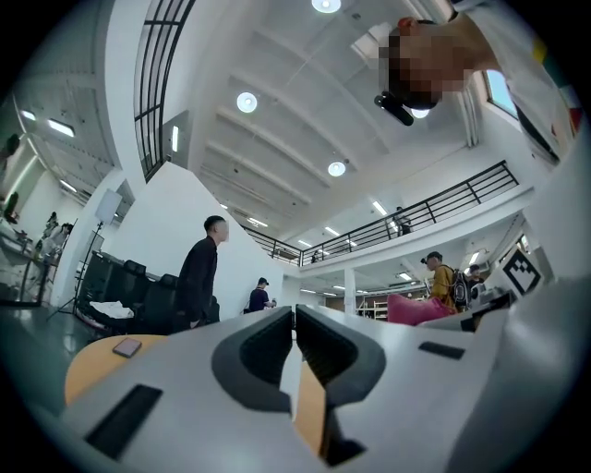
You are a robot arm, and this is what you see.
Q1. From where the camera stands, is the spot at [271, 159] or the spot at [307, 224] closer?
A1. The spot at [271, 159]

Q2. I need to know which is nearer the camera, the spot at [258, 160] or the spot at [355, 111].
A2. The spot at [355, 111]

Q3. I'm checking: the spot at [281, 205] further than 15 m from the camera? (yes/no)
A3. No

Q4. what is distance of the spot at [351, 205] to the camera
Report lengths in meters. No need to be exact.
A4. About 6.2 m

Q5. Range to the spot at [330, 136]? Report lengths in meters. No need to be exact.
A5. About 4.8 m

